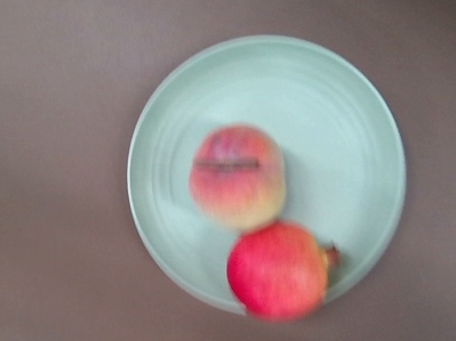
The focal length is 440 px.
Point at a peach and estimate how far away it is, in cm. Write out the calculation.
Pixel: (236, 177)
Edges: (237, 124), (237, 228)
Size in pixels = 228 − 124 = 104 px
Real size ≈ 7.9 cm
Depth = focal length × real size ÷ size in pixels = 440 × 7.9 ÷ 104 = 33.4 cm
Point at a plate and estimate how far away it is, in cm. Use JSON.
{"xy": [284, 86], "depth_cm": 37.4}
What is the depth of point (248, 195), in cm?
32.8
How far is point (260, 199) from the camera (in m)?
0.329
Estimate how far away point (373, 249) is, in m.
0.376
